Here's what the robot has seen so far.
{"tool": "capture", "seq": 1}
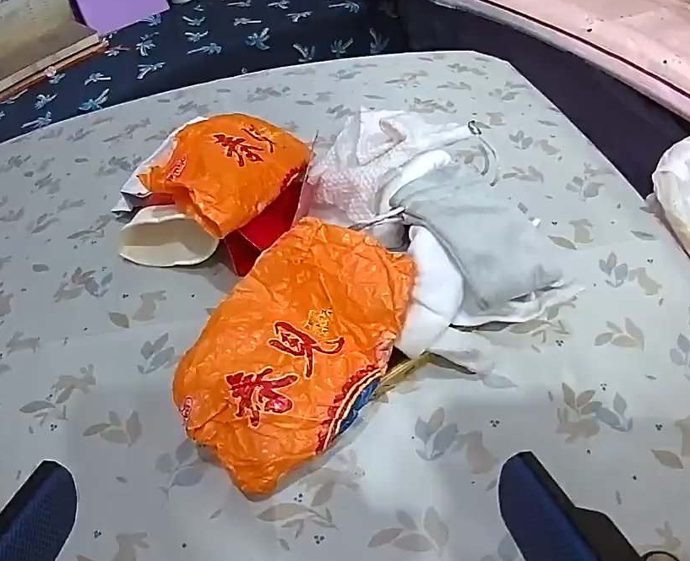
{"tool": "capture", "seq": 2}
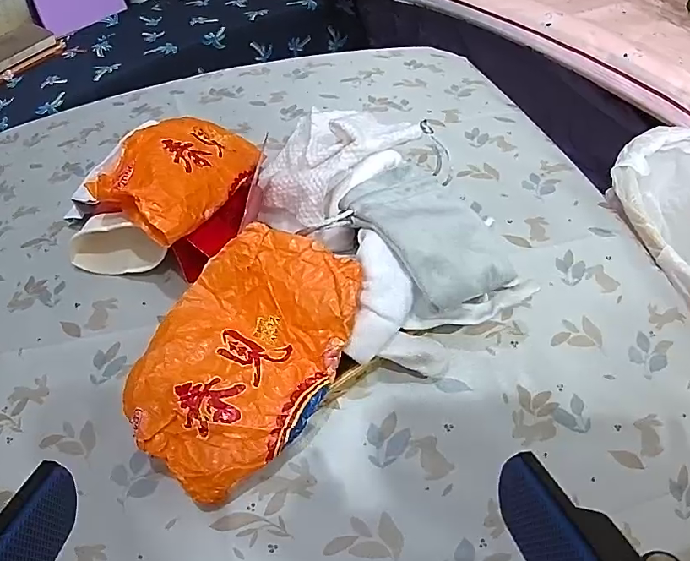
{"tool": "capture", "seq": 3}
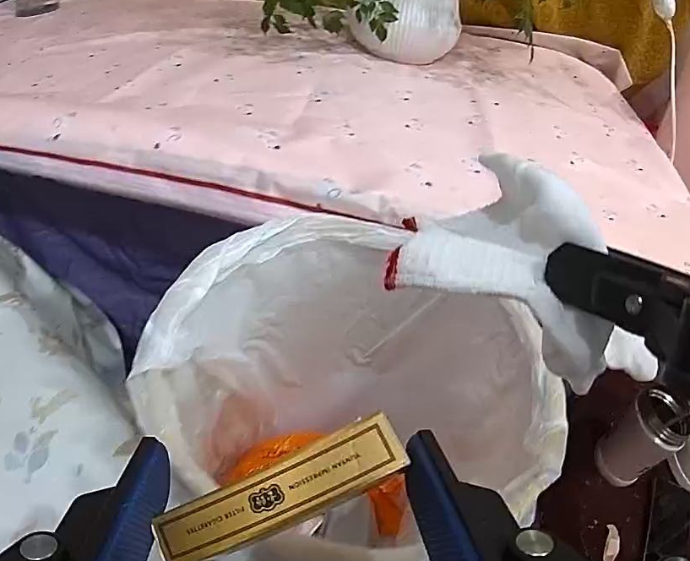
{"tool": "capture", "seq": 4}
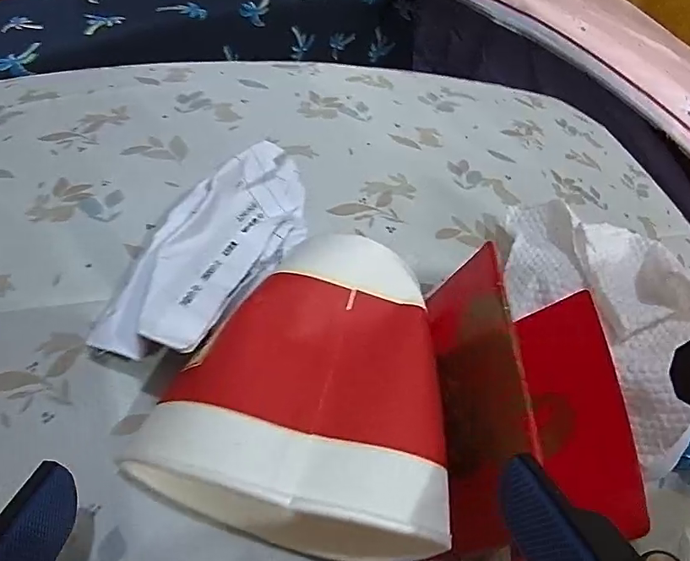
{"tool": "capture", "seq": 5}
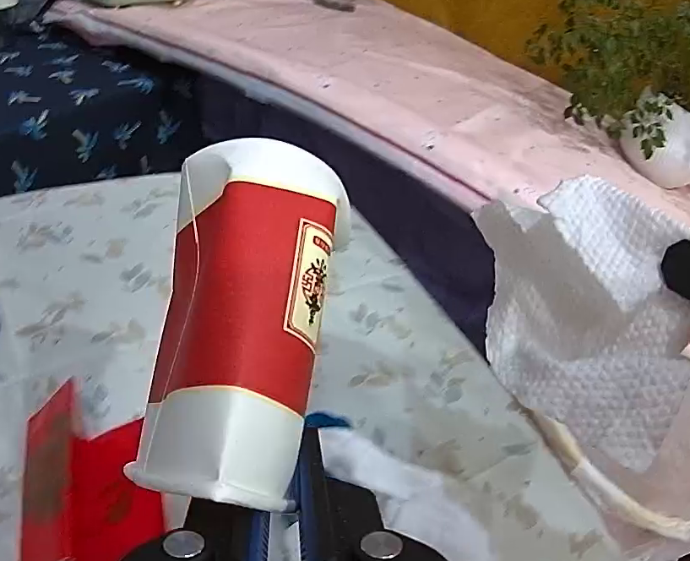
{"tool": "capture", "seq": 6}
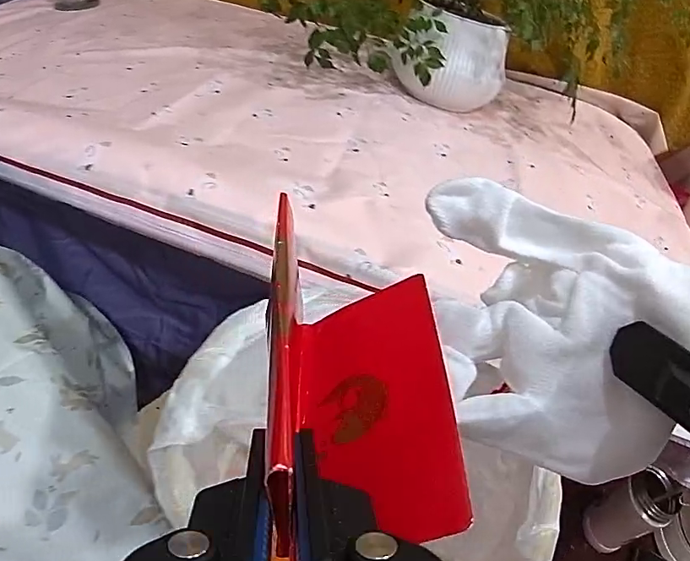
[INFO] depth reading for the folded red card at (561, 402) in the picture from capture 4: 15.5 centimetres.
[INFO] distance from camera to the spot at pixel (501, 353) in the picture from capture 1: 27.2 centimetres.
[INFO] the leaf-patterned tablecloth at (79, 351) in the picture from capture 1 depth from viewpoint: 28.6 centimetres.
